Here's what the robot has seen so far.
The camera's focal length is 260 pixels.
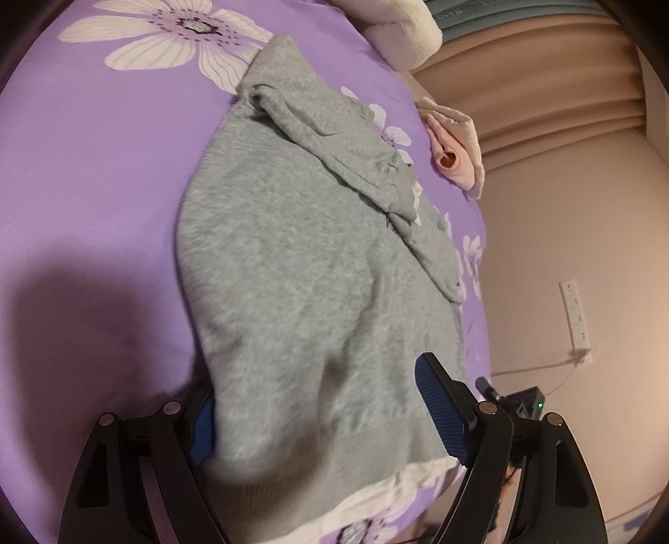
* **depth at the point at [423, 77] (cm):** 94
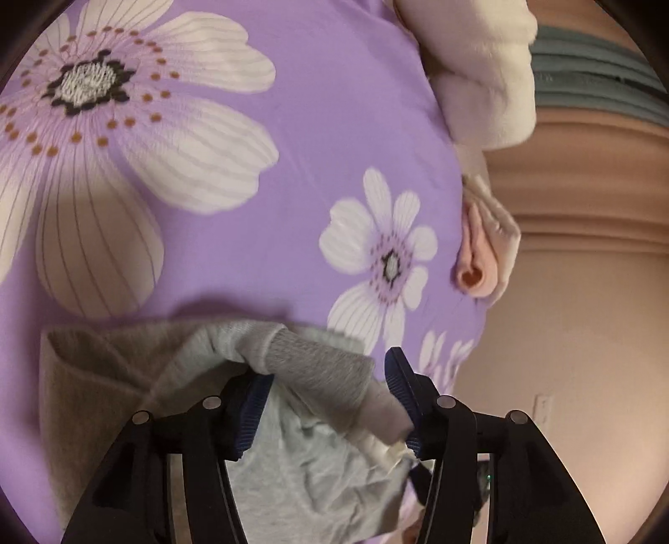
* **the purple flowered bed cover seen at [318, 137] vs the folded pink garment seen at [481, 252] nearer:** purple flowered bed cover
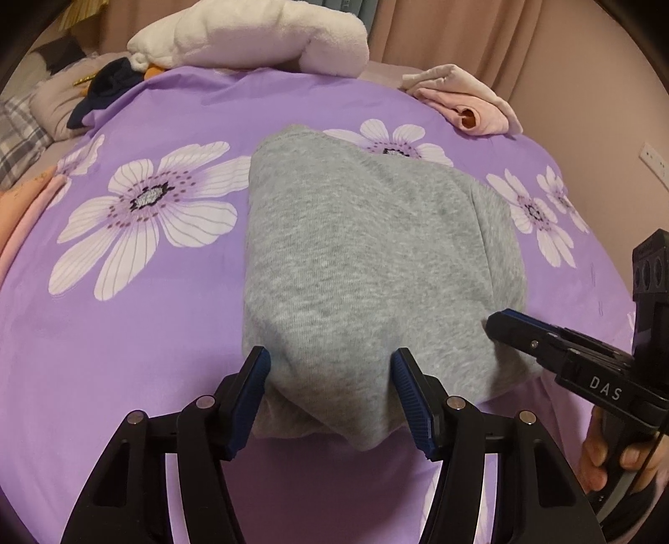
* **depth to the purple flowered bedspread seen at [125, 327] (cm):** 13
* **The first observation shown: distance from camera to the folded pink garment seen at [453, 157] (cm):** 53
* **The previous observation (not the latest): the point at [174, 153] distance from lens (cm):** 10
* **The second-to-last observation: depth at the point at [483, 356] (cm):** 111
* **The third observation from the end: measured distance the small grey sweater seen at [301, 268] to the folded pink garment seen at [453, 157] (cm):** 58
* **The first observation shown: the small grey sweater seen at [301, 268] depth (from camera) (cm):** 15
